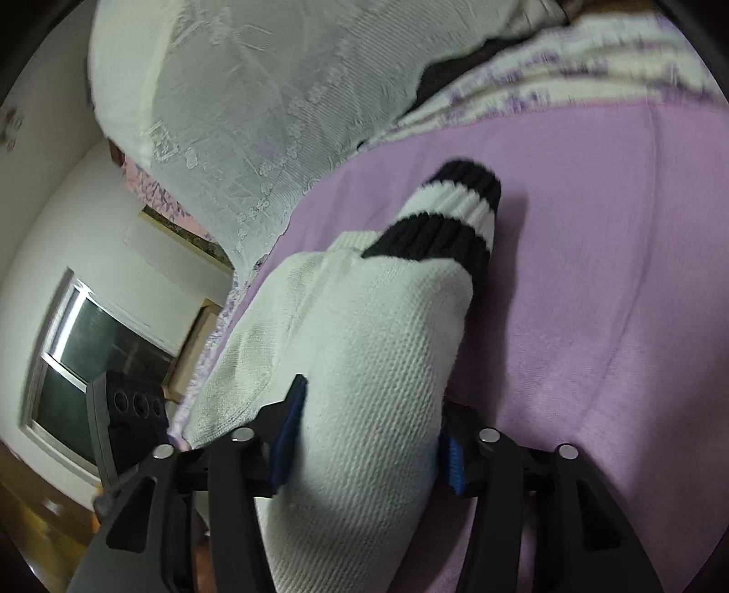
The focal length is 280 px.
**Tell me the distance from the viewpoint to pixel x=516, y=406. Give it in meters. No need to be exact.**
0.09 m

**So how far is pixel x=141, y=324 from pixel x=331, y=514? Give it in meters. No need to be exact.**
1.80 m

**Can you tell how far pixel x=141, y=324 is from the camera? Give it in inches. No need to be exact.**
50 in

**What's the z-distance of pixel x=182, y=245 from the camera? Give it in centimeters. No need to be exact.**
142 cm

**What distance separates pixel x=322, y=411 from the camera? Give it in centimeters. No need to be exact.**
9 cm

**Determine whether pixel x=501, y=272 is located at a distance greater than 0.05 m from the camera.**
yes

